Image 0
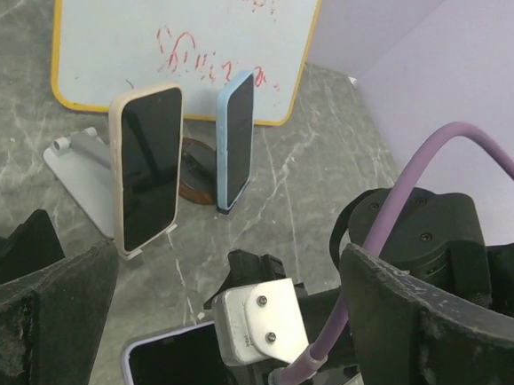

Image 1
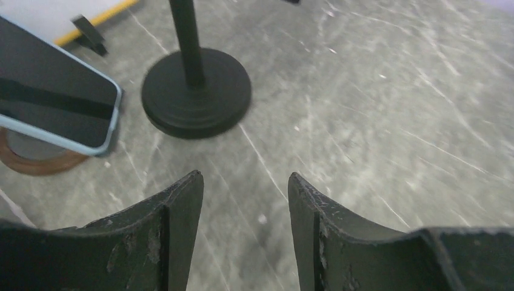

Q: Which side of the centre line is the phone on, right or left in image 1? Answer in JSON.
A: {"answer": "left"}
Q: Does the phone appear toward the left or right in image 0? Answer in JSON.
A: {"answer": "left"}
